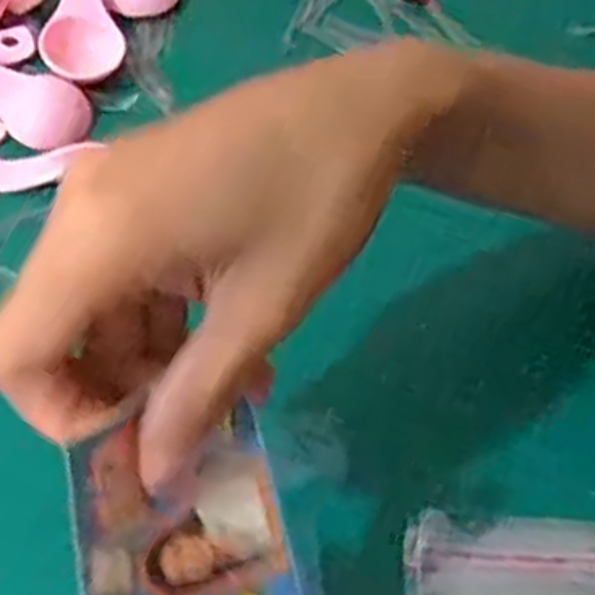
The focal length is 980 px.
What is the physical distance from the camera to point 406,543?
327 millimetres

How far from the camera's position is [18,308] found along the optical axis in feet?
0.710

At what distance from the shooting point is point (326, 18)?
1.506 ft

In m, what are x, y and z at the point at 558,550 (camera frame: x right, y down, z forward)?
(0.087, 0.085, 0.333)

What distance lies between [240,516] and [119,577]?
1.42 inches

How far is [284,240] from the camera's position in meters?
0.219

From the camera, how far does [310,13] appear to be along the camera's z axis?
18.11 inches

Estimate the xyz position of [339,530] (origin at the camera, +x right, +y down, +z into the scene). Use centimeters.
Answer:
(1.4, 7.7, 32.3)

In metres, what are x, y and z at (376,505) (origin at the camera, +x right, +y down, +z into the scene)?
(0.026, 0.070, 0.330)

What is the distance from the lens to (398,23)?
47.3cm

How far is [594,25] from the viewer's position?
1.672 ft

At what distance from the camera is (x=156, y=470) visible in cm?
23.4

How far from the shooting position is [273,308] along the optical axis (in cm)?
22.4
